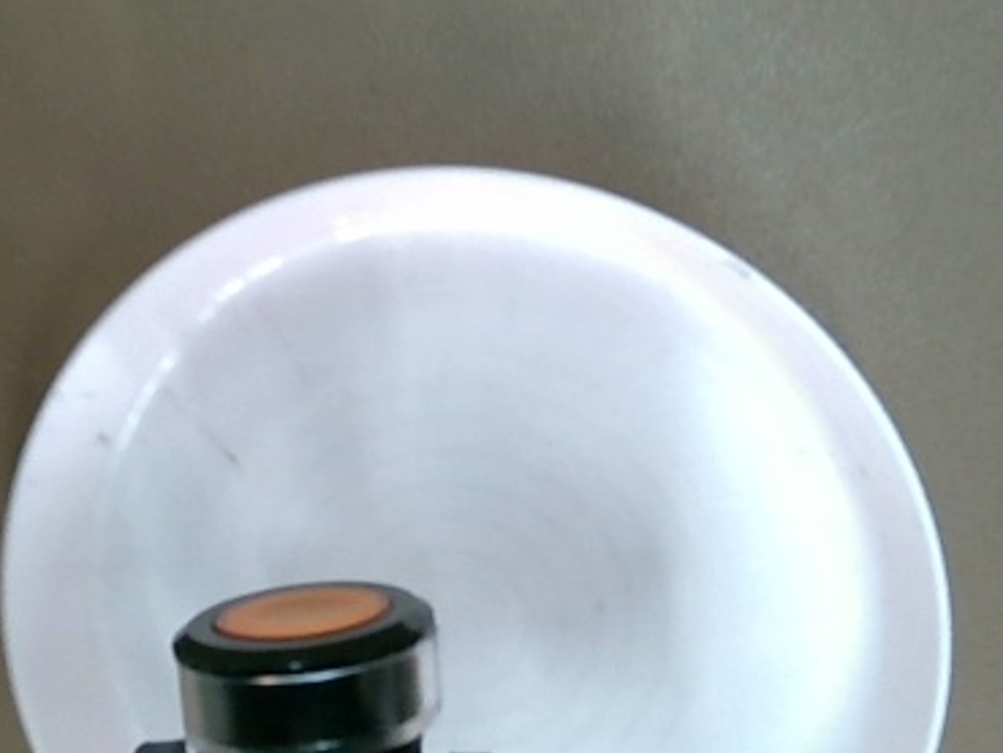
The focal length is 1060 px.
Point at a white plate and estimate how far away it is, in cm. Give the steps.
Pixel: (496, 395)
Edge pixels: (23, 458), (946, 604)
Span in the image = √((946 - 23)² + (604 - 458)²) = 934 px
Actual span ≈ 18.0 cm
Depth = focal length × actual span / span in the image = 1060 × 18.0 / 934 = 20.4 cm
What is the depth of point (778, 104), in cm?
19.2
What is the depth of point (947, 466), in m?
0.200
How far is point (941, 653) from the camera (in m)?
0.189
